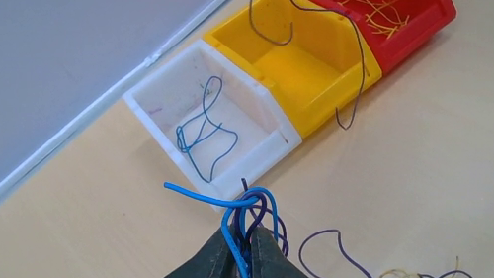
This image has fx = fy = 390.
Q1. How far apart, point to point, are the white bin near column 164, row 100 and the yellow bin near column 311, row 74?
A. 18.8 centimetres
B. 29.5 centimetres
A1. A. 18.8 centimetres

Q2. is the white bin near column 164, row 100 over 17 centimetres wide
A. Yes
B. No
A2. B. No

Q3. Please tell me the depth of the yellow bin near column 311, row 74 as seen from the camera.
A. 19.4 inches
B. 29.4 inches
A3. A. 19.4 inches

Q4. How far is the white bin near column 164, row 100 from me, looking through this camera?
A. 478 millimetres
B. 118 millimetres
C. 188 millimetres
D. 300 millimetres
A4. A. 478 millimetres

